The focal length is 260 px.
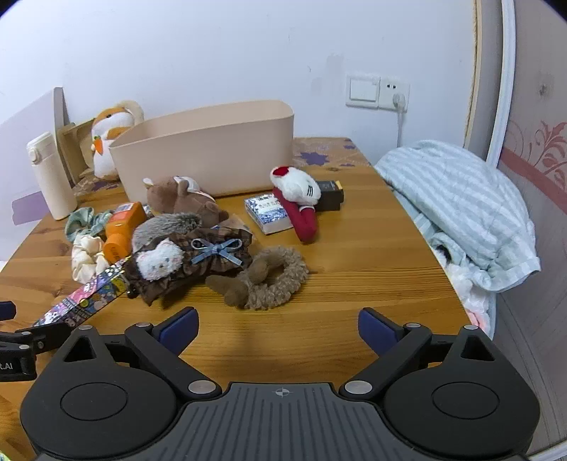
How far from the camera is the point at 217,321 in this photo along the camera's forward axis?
0.768 feet

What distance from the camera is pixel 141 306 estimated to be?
9.72 inches

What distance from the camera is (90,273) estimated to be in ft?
0.84

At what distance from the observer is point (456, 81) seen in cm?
50.4

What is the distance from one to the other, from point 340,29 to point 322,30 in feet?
0.15

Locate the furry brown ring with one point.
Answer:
[276, 279]

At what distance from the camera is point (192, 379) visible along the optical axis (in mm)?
61

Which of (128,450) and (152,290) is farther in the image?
(152,290)

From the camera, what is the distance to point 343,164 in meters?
0.50

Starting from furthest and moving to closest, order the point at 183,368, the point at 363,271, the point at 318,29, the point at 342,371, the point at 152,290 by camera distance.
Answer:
the point at 318,29 > the point at 363,271 > the point at 152,290 > the point at 342,371 > the point at 183,368

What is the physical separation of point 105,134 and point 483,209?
72.5 centimetres

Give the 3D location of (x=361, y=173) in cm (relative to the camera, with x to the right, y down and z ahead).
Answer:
(14.9, -13.9, 46.0)

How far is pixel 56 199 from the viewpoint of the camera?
0.38 meters

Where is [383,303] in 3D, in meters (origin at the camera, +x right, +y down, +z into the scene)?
(0.098, 0.052, 0.239)

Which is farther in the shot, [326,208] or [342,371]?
[326,208]

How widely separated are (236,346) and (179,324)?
0.12 metres

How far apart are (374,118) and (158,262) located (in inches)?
24.80

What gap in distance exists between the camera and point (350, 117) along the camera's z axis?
0.61 metres
